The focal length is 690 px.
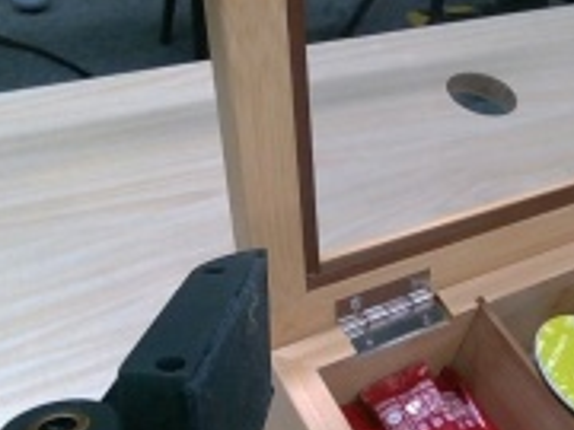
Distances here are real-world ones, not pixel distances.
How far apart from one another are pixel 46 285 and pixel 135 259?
40 mm

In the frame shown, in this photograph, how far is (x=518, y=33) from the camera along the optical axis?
0.235 metres

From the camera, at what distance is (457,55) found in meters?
0.227

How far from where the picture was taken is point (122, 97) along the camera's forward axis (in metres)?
0.426

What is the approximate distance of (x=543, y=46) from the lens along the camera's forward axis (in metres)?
0.243

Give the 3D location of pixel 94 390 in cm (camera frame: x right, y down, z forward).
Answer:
(-7.7, 7.1, 28.7)

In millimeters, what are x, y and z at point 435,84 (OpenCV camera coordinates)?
(49, -43, 227)

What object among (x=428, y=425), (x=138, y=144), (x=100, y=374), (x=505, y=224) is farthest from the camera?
(x=138, y=144)

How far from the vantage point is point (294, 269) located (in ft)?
0.703

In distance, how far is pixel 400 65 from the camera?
21.8cm

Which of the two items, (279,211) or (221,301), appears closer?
(221,301)

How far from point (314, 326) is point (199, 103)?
0.236m

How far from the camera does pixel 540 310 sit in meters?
0.260

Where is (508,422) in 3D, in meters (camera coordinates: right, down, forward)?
(0.080, 0.074, 0.236)

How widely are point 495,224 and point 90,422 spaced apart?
0.672ft

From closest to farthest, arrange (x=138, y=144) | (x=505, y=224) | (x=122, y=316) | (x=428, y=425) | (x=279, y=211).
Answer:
(x=279, y=211) → (x=428, y=425) → (x=505, y=224) → (x=122, y=316) → (x=138, y=144)

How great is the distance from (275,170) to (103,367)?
0.464 feet

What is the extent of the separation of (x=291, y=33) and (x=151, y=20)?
154.6 cm

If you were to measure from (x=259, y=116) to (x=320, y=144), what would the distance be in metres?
0.029

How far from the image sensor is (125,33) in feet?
5.266

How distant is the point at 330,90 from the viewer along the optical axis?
8.30 inches

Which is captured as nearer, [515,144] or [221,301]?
[221,301]

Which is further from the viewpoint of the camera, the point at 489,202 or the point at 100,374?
the point at 100,374
